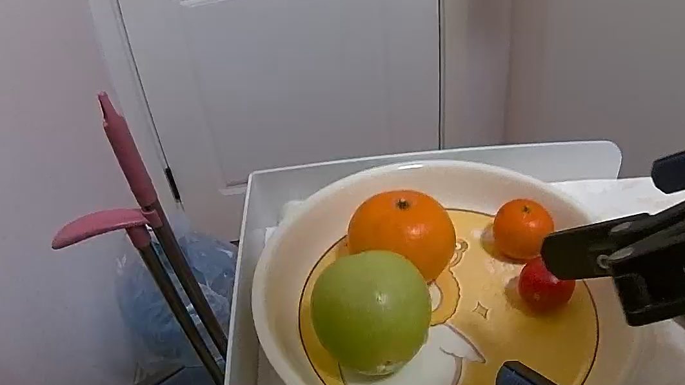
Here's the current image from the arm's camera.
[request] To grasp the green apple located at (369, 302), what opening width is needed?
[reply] About 52 millimeters across.
